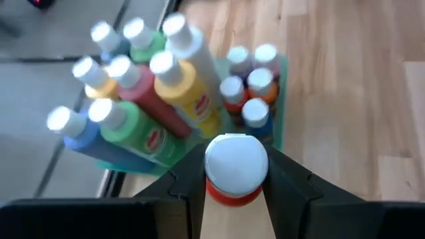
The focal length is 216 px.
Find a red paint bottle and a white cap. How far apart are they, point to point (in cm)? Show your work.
Red paint bottle: at (234, 192), depth ≈ 8.9 cm
White cap: at (236, 163), depth ≈ 9.1 cm
Gap in the image plane ≈ 1.2 cm
Depth gap = 9.1 − 8.9 = 0.2 cm
Total distance = √(gap in the image plane² + depth gap²) = √(1.2² + 0.2²) = 1.2 cm
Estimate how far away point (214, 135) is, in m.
0.336
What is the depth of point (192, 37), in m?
0.246
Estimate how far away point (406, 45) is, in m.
0.322
